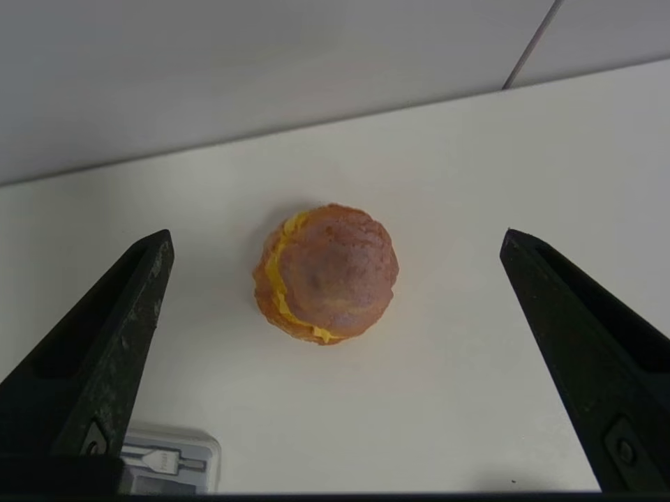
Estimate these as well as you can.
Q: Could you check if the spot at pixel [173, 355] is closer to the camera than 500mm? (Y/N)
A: Y
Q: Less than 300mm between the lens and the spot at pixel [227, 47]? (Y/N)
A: Y
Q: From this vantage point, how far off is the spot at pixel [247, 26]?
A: 201mm
